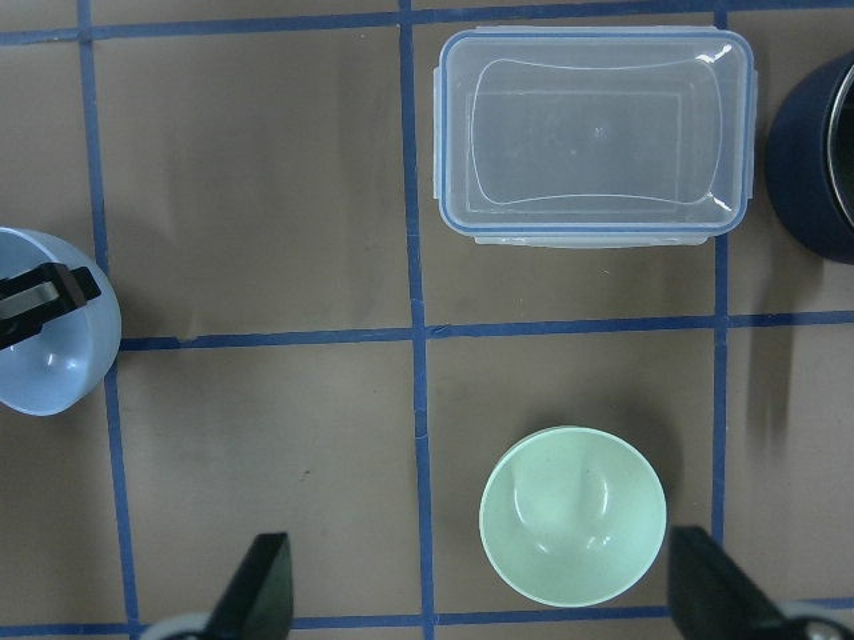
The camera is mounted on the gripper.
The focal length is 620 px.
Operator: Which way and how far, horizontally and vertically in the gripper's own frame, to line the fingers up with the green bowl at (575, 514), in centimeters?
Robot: right: 10 centimeters, down: 13 centimeters
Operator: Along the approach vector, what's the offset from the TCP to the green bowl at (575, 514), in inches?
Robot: 13 inches
